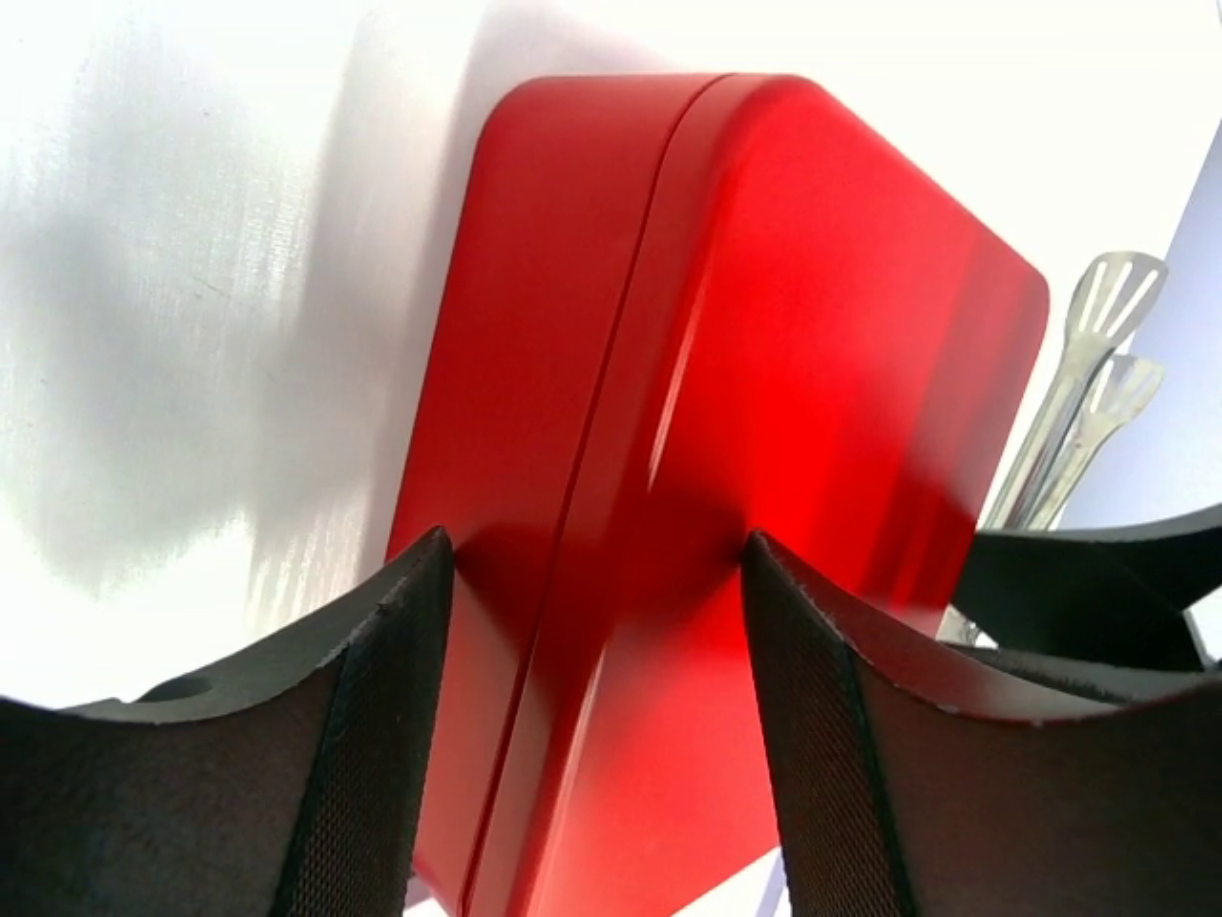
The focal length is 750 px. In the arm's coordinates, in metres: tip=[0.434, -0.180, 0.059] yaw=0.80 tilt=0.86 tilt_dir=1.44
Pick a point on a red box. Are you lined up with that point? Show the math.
Red box: at (722, 323)
Where the gripper would land if lowered vertically: (595, 554)
Error right in the picture ~ 0.011 m
Error up in the picture ~ 0.047 m
Picture right, in the arm's axes = (cos(yaw), sin(yaw)) = (cos(0.80), sin(0.80)) = (0.697, 0.717)
Picture up, in the arm's axes = (-sin(yaw), cos(yaw)) = (-0.717, 0.697)
Move = error right * picture right + error up * picture up = 0.011 * (0.697, 0.717) + 0.047 * (-0.717, 0.697) = (-0.026, 0.041) m
Goal = tip + move = (0.434, -0.180) + (-0.026, 0.041) = (0.408, -0.139) m
Distance to move = sqrt((-0.026)**2 + 0.041**2) = 0.049 m
Lined up (within 0.02 m)? 0.049 >= 0.02, so no
